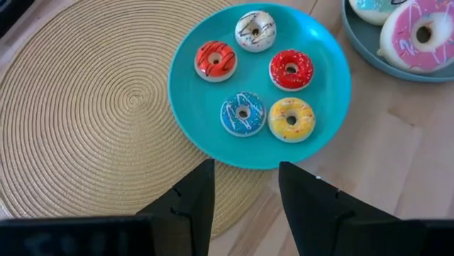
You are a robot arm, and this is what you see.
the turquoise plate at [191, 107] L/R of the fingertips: left
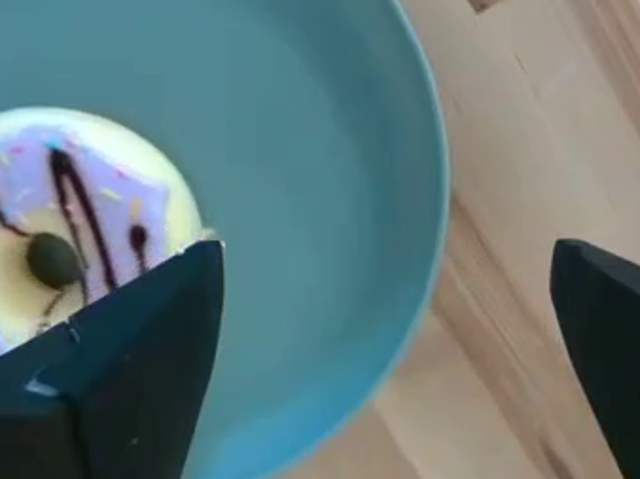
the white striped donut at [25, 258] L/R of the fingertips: left
